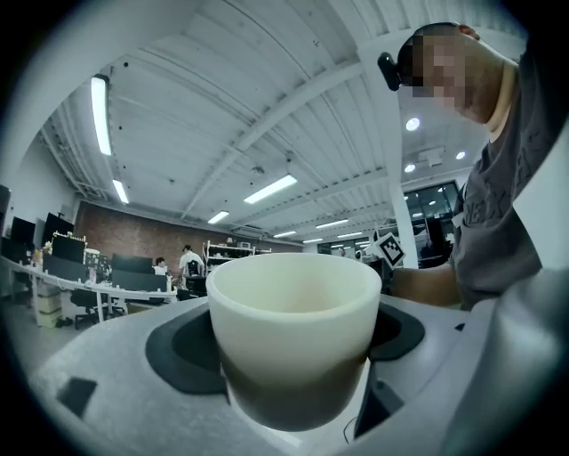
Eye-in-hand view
So how far is the surface at (289, 202) from the surface at (282, 248) (m)?
2.54 m

What distance is the surface at (282, 248) from the camera at (m)?
5.65 m

What's farther from the viewpoint: the surface at (295, 237) or the surface at (351, 171)?
The surface at (295, 237)

Of the surface at (289, 215) and the surface at (289, 202), is the latter farther from the camera? Return a boolean.
False

Is the surface at (372, 144) located more distant from the camera compared to the surface at (236, 177)? Return a boolean.
False

Length of the straight line joining the surface at (372, 144) and the surface at (289, 215) (m)?
3.12 m

